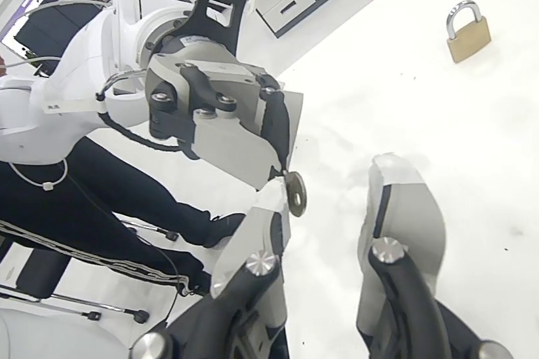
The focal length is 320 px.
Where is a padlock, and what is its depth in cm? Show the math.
Location: (465, 41)
Edges: (448, 37), (486, 19)
Apparent span = sqrt((486 - 448)^2 + (37 - 19)^2) = 42 px
Physical span ≈ 4.3 cm
Distance from the camera = focal length * physical span / apparent span = 320 * 4.3 / 42 = 32.8 cm
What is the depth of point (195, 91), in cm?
18.0
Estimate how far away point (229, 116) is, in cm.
18.6
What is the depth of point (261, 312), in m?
0.09
